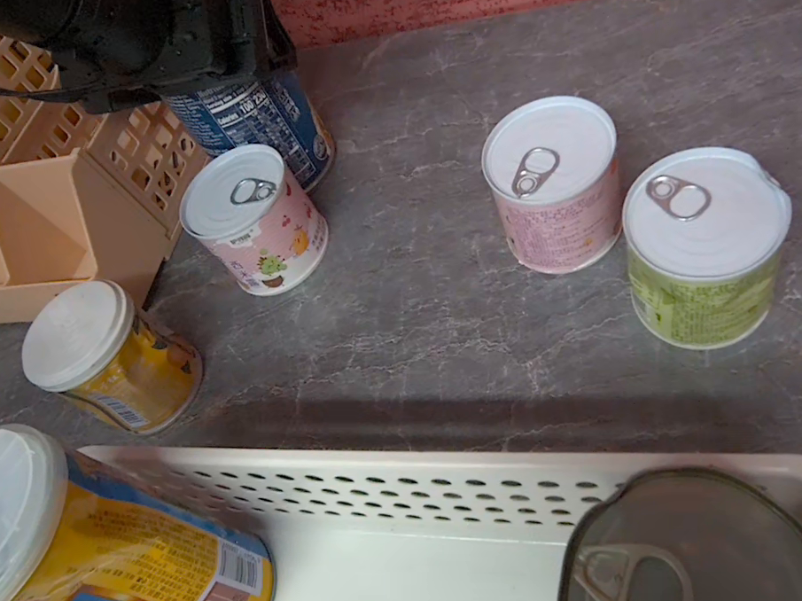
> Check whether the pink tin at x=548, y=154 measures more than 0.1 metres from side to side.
nope
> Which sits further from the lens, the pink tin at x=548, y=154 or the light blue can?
the light blue can
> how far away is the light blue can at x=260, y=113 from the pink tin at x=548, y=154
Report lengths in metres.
roughly 0.206 metres
